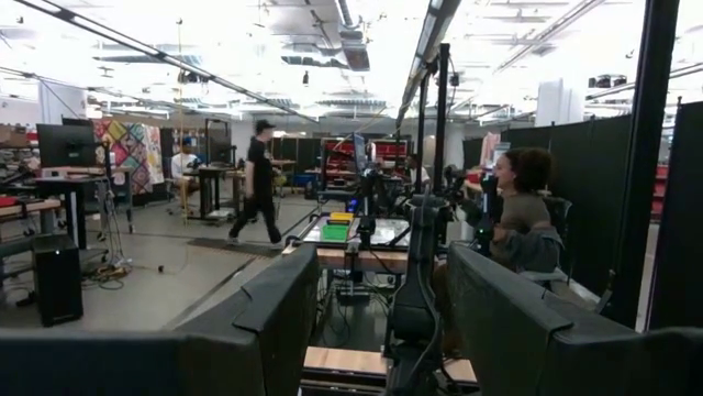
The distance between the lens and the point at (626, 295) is 2ft.
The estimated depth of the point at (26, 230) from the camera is 11ft.
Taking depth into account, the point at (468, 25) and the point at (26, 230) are 18ft apart.
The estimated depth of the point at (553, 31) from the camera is 14ft.
